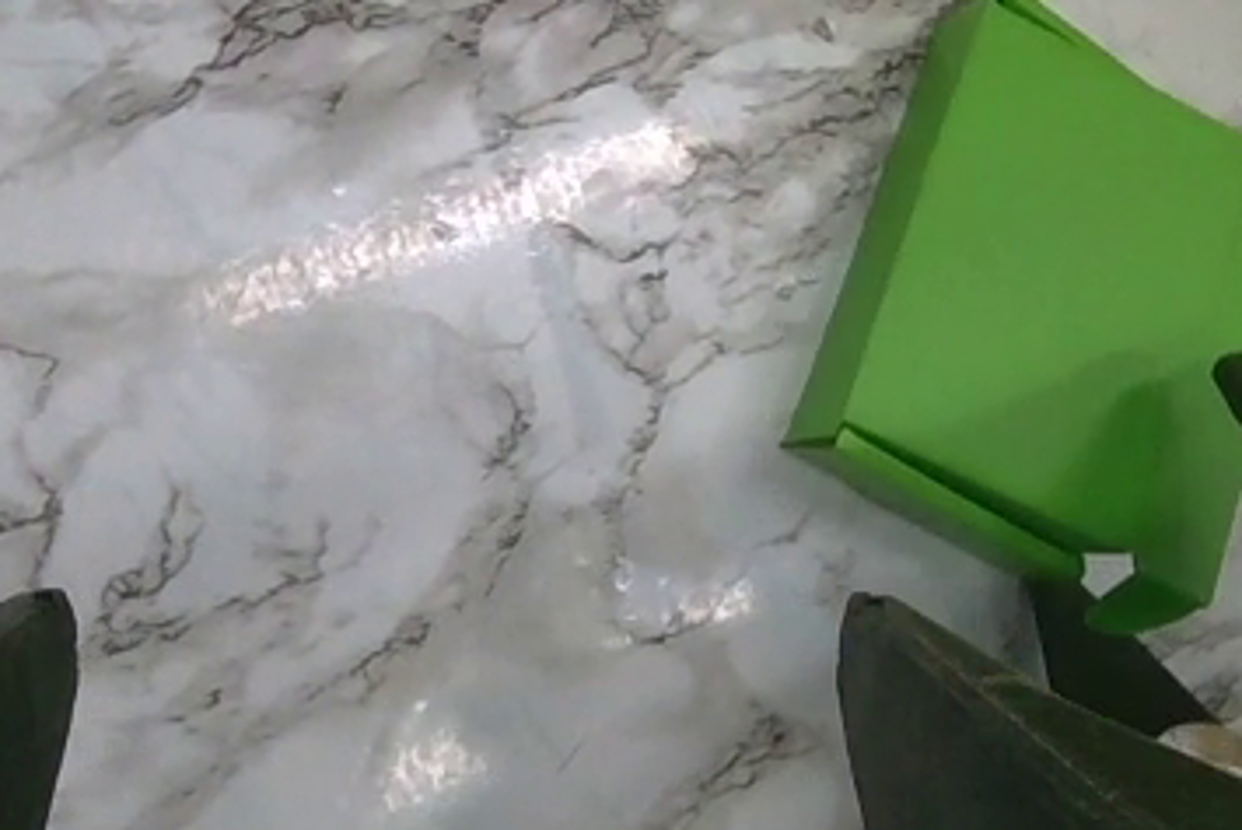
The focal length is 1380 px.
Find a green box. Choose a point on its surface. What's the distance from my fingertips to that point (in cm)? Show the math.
Where the fingertips would meet: pixel (450, 624), depth: about 14.9 cm
Green box: pixel (1072, 243), depth: about 33.7 cm
Forward = object depth - fingertip depth = 33.7 - 14.9 = 18.8 cm
Right of the fingertips: about 14.5 cm
Down from the fingertips: about -7.0 cm
Total distance = sqrt(forward^2 + right^2 + down^2) = sqrt(18.8^2 + 14.5^2 + (-7.0)^2) = 24.8 cm
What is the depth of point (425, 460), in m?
0.303
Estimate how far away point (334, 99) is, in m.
0.299
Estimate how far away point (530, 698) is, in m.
0.309
